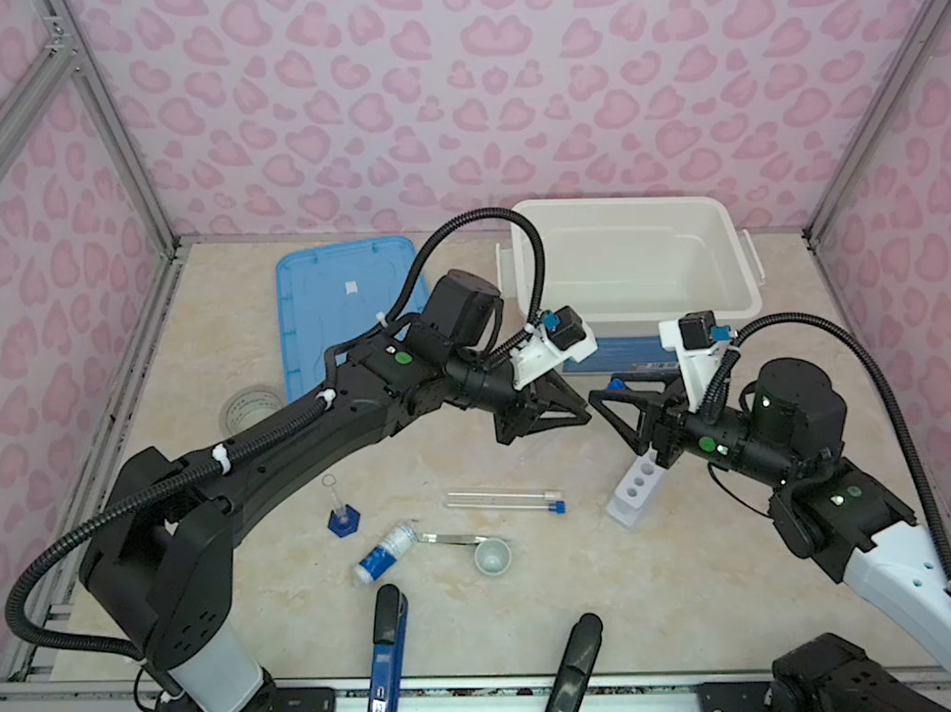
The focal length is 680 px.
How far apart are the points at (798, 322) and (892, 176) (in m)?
0.597
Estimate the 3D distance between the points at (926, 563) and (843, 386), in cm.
56.8
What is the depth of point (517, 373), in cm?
69.7
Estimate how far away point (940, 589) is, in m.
0.492
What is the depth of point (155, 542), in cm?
48.4
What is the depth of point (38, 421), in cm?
91.4
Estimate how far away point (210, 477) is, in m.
0.469
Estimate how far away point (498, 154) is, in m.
1.137
